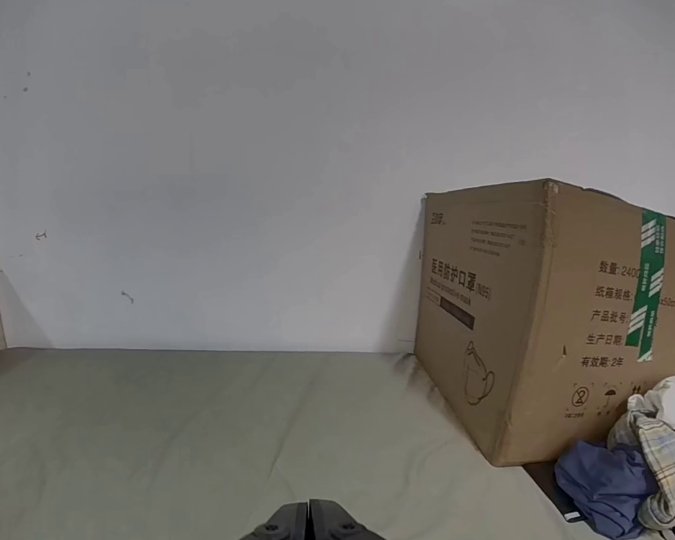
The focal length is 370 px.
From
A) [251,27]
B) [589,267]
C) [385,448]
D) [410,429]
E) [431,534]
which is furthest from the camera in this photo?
[251,27]

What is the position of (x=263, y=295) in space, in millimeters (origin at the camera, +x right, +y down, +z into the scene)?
(-225, 74, 1123)

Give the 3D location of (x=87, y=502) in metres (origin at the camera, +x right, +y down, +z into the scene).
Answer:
(-0.379, 0.332, 0.398)

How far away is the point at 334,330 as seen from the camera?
3.796ft

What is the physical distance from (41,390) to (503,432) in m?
1.079

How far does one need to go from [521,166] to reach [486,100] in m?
0.240

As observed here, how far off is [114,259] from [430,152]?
1.036m

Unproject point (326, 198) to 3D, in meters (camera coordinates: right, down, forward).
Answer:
(-0.032, -0.214, 1.099)

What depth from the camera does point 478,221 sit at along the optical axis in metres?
0.757

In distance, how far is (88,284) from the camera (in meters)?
1.058

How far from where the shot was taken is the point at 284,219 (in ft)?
3.604

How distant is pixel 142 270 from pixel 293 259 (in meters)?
0.481

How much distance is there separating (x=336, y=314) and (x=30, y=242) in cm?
109.7

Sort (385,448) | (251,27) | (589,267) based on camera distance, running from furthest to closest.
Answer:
(251,27)
(385,448)
(589,267)

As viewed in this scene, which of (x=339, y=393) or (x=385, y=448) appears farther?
(x=339, y=393)

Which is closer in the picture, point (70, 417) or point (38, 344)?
point (70, 417)

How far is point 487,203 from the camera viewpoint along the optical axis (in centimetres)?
71.5

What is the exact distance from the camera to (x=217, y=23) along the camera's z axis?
0.988m

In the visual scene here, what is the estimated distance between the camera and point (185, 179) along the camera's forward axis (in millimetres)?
1051

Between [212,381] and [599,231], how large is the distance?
891 millimetres

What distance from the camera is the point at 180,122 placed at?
1.026 m

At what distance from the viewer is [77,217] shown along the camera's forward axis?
1.027 metres

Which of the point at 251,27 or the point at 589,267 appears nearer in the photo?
the point at 589,267
